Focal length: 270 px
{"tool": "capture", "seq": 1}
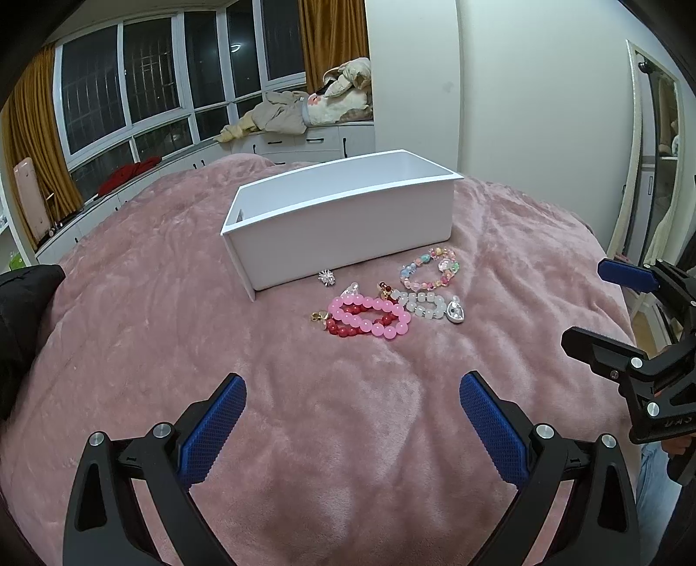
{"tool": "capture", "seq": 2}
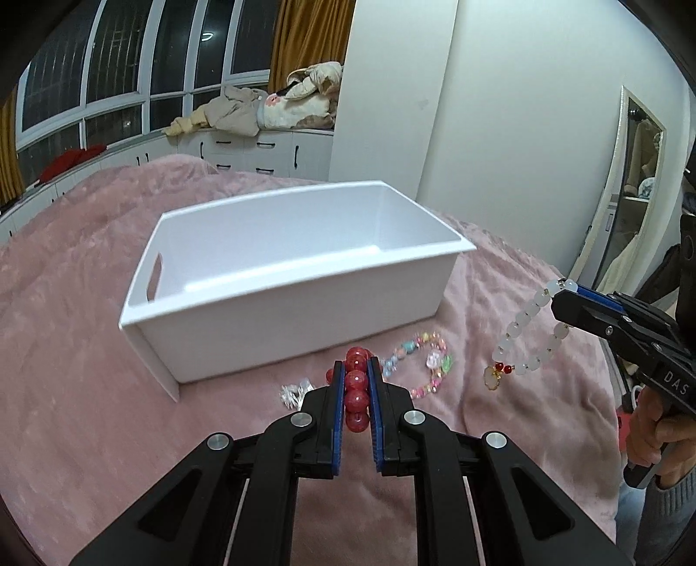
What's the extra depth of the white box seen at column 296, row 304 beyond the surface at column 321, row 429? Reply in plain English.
Around 0.110 meters, I think.
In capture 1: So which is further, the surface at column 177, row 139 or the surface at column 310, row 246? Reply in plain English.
That's the surface at column 177, row 139.
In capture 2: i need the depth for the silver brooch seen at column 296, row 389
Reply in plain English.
About 0.211 meters.
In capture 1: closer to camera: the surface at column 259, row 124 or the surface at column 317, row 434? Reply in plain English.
The surface at column 317, row 434, it seems.
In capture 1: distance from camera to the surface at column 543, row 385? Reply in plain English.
Close to 0.167 meters.
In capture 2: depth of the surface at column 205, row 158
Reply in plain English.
The camera is 1.489 meters from the surface at column 205, row 158.
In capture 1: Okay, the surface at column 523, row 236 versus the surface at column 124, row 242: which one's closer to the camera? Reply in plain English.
The surface at column 523, row 236 sits closer.
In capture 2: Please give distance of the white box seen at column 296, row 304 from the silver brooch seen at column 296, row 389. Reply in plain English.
approx 0.076 meters
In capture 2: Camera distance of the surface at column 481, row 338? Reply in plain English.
Around 0.265 meters.
